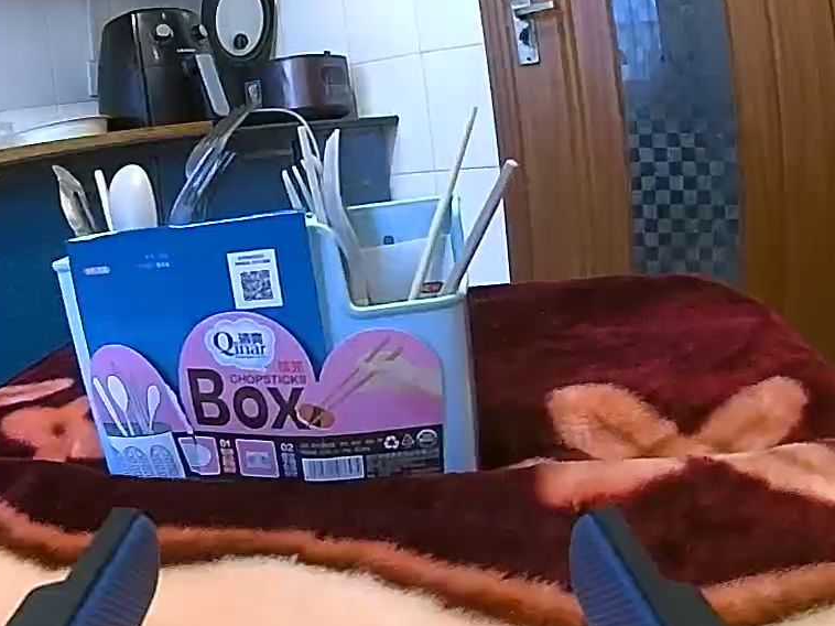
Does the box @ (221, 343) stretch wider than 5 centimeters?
yes

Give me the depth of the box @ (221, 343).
~279 millimeters

